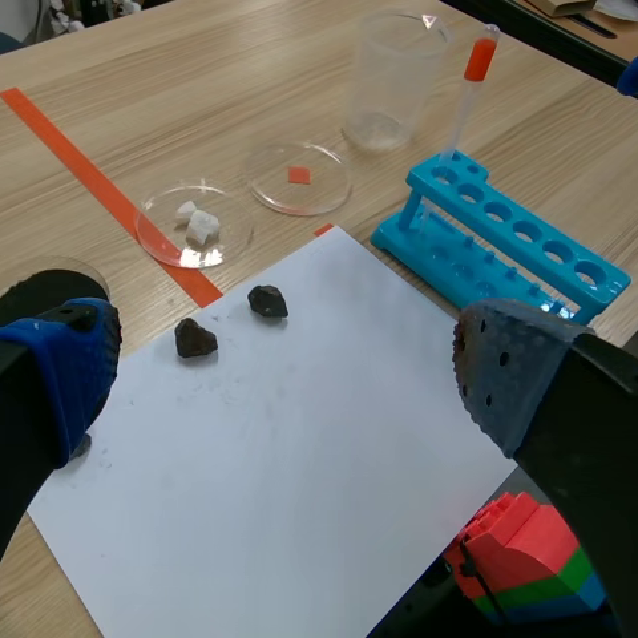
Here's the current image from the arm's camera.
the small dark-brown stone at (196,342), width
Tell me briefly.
Just about 24 mm.

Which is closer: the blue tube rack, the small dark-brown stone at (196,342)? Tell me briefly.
That's the small dark-brown stone.

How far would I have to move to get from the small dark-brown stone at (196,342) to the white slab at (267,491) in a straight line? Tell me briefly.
Approximately 102 mm.

